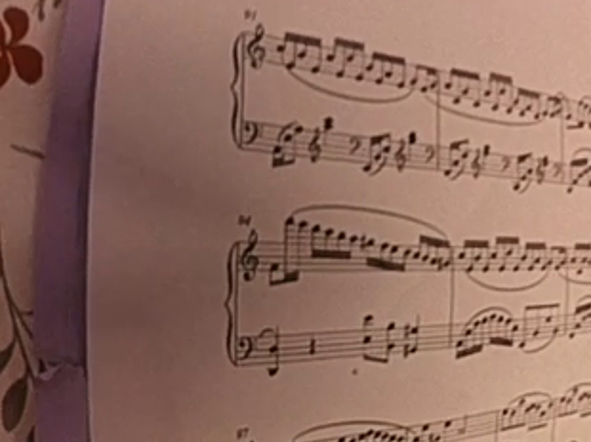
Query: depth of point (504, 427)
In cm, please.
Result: 17.3 centimetres
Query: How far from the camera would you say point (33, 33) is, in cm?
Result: 12.3 centimetres
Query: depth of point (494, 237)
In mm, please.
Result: 173 millimetres
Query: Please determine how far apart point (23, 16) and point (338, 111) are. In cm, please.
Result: 7.5 centimetres
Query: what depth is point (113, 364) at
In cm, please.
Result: 12.7 centimetres
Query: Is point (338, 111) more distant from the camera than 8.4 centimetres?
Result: yes
